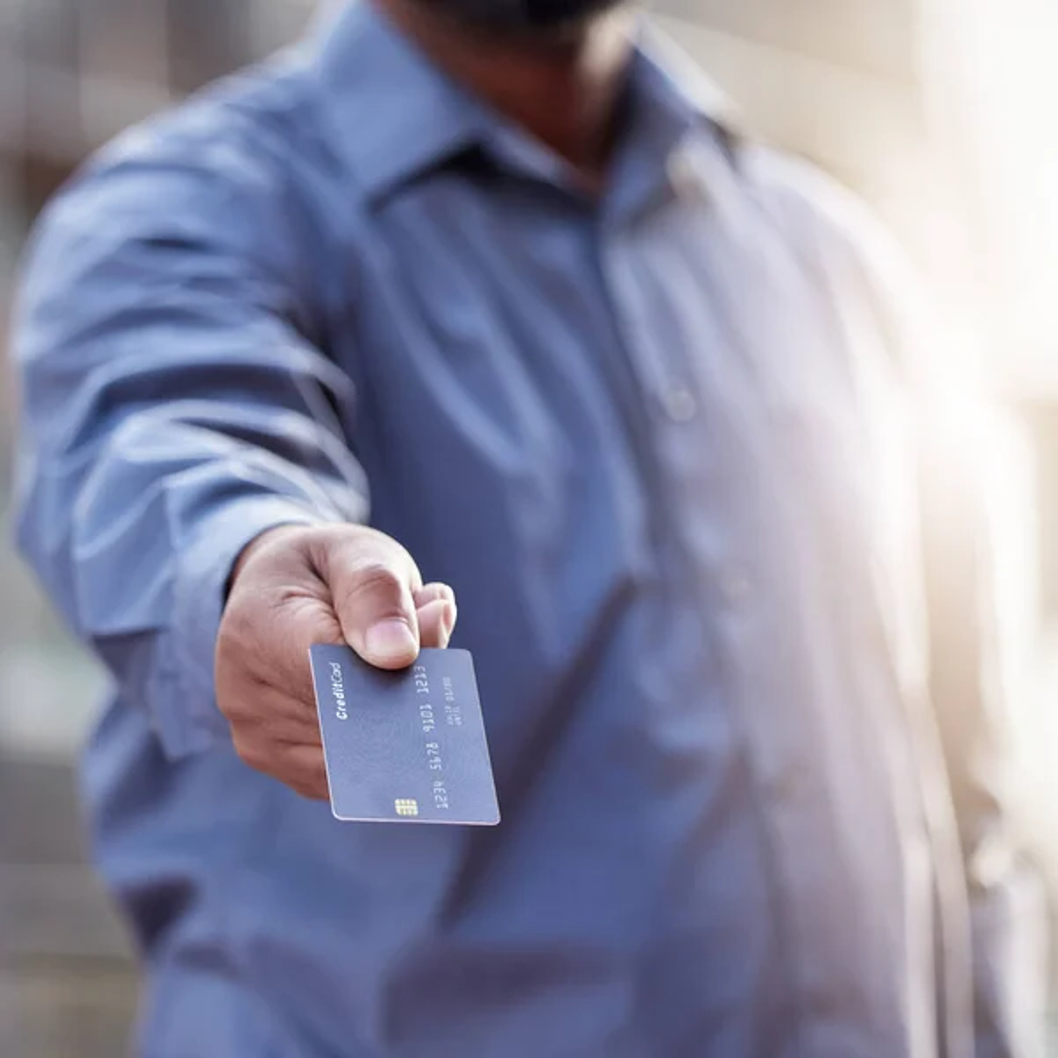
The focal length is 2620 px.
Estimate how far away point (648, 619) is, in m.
1.335
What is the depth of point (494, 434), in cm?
133.5
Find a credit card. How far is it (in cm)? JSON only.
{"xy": [404, 739], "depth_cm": 97.0}
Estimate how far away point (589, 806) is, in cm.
129.0
